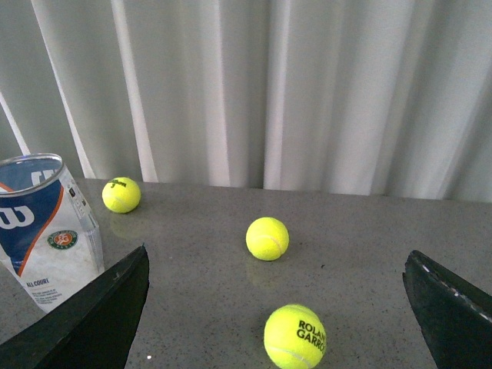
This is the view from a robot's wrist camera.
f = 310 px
**Question:** In the image seen by the wrist camera, must the arm shift upward or downward to aim at the tennis ball located at (x=294, y=330)?
**Answer:** down

**Question:** How far from the camera would you say the tennis ball located at (x=294, y=330) is?
**Answer:** 30.8 cm

**Question:** How far laterally do the gripper fingers have to travel to be aligned with the can?
**Answer:** 20.3 cm left

**Question:** Does reaching the tennis ball located at (x=294, y=330) mean moving the hand left or right?
**Answer:** right

**Question:** Check the distance from my fingertips to the yellow ball located at (x=267, y=234).
**Answer:** 36.2 cm

**Question:** how far do the fingers have to go forward to get to the can
**Answer:** 15.9 cm

